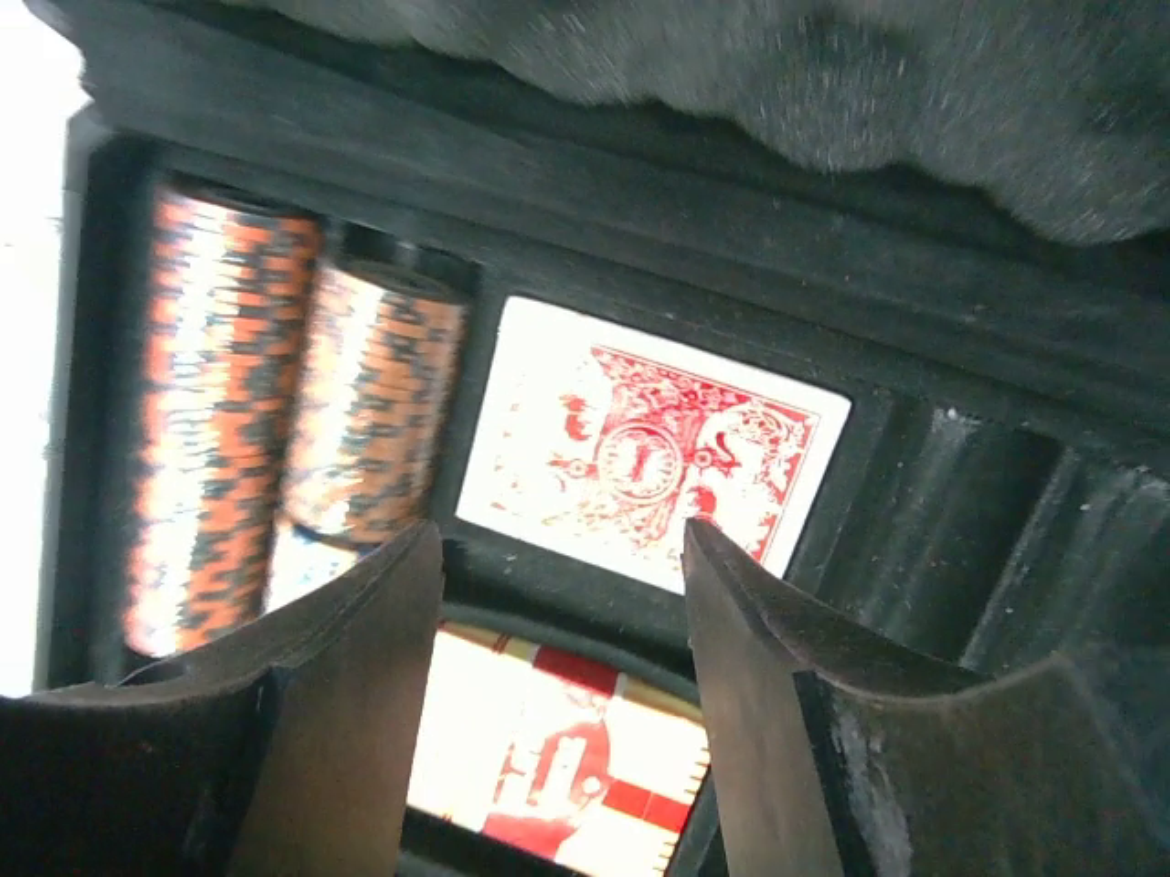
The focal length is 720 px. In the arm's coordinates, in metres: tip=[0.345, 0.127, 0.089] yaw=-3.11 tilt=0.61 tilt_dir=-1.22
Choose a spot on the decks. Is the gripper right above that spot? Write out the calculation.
Decks: pixel (649, 457)
Where the gripper would land: (607, 465)
Gap right in the picture ≈ 0.011 m
Gap up in the picture ≈ 0.003 m
Picture right, in the arm's axes = (cos(yaw), sin(yaw)) = (cos(-3.11), sin(-3.11)) = (-1.000, -0.032)
Picture up, in the arm's axes = (-sin(yaw), cos(yaw)) = (0.032, -1.000)
Move = gap right · picture right + gap up · picture up = 0.011 · (-1.000, -0.032) + 0.003 · (0.032, -1.000) = (-0.011, -0.003) m
Target = tip + move = (0.345, 0.127) + (-0.011, -0.003) = (0.334, 0.124) m
Length of the move = √((-0.011)² + (-0.003)²) = 0.011 m
Lined up (within 0.02 m)? 0.011 < 0.02, so yes
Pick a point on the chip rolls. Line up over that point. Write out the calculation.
Chip rolls: pixel (275, 439)
Where the gripper would land: (607, 465)
Gap right in the picture ≈ -0.094 m
Gap up in the picture ≈ 0.006 m
Picture right, in the arm's axes = (cos(yaw), sin(yaw)) = (cos(-3.11), sin(-3.11)) = (-1.000, -0.032)
Picture up, in the arm's axes = (-sin(yaw), cos(yaw)) = (0.032, -1.000)
Move = gap right · picture right + gap up · picture up = -0.094 · (-1.000, -0.032) + 0.006 · (0.032, -1.000) = (0.094, -0.003) m
Target = tip + move = (0.345, 0.127) + (0.094, -0.003) = (0.439, 0.124) m
Length of the move = √(0.094² + (-0.003)²) = 0.094 m
Lined up before moving (within 0.02 m)? 0.094 ≥ 0.02, so no
